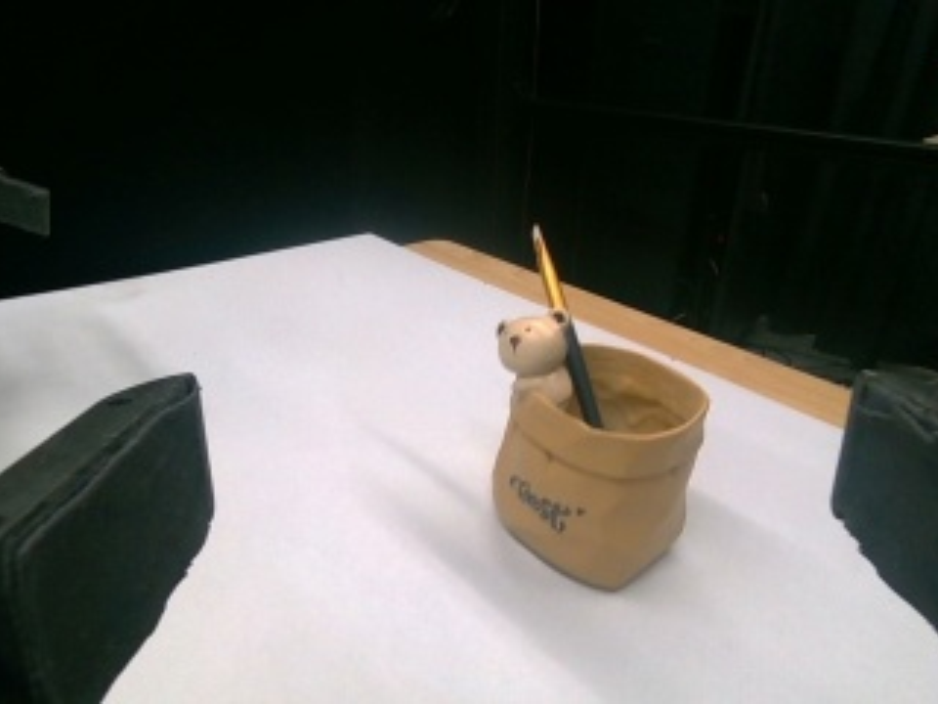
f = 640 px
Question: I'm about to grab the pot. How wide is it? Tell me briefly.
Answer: 7.3 centimeters

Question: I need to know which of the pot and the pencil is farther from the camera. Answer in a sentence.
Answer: I'd go with the pencil.

